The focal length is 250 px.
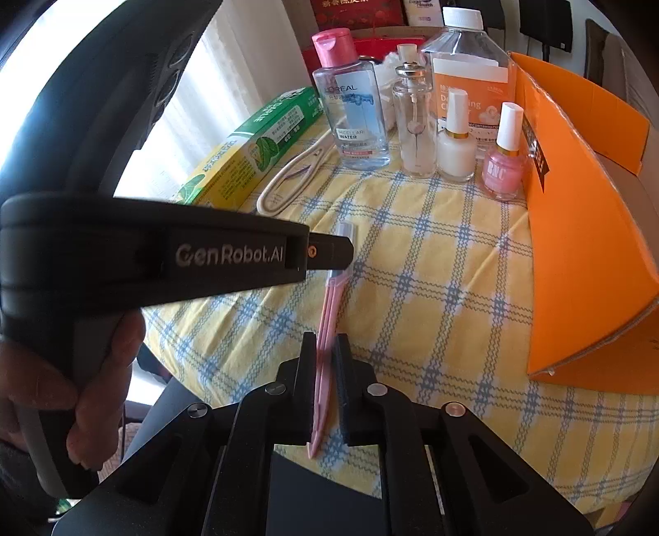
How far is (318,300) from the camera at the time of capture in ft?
0.49

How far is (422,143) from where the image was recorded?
0.16 metres

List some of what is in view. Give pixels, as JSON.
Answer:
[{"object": "big white-capped bottle", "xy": [470, 74]}]

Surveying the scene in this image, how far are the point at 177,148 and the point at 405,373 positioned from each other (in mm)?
533

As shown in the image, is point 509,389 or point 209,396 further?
point 209,396

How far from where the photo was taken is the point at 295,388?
84 millimetres

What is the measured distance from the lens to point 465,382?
0.332 feet

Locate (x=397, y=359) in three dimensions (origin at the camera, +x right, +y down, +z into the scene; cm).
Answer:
(3.7, 4.3, 11.8)

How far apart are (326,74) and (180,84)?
0.35m

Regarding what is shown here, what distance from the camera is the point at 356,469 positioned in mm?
92

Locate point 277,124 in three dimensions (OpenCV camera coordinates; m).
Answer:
(-0.048, -0.157, 0.232)

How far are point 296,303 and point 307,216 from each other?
7.2cm

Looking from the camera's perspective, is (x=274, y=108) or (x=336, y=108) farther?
(x=274, y=108)

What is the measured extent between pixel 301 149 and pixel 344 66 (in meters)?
0.13

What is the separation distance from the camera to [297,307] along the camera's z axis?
150 millimetres

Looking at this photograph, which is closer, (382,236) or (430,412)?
(430,412)

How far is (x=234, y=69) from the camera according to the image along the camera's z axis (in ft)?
0.96

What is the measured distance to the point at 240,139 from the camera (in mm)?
217
